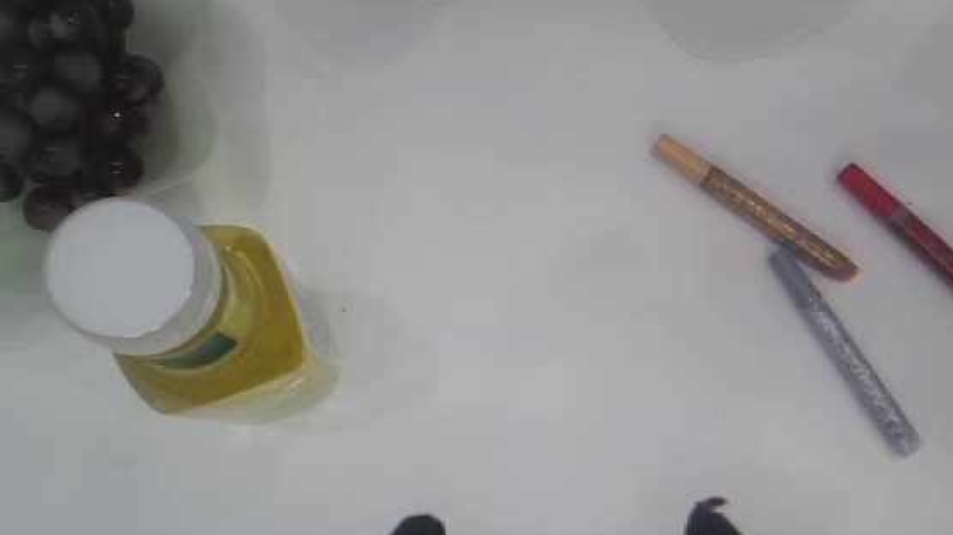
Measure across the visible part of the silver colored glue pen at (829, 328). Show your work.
Physical size ≈ 12.9 cm
Opposite edges: (777, 250), (911, 451)
Size in the image = √((911 − 777)² + (451 − 250)²) = 242 px
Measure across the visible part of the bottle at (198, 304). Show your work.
Physical size ≈ 6.5 cm
Opposite edges: (126, 376), (264, 240)
Size in the image = √((264 − 126)² + (376 − 240)²) = 194 px
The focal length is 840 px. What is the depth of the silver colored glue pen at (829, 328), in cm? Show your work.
Distance = focal length × physical size / size in the image = 840 × 12.9 / 242 = 44.8 cm
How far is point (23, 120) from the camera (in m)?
0.349
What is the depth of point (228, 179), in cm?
42.8
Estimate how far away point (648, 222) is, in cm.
45.4
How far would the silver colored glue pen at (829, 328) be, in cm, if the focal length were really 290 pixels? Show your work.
Distance = focal length × physical size / size in the image = 290 × 12.9 / 242 = 15.5 cm
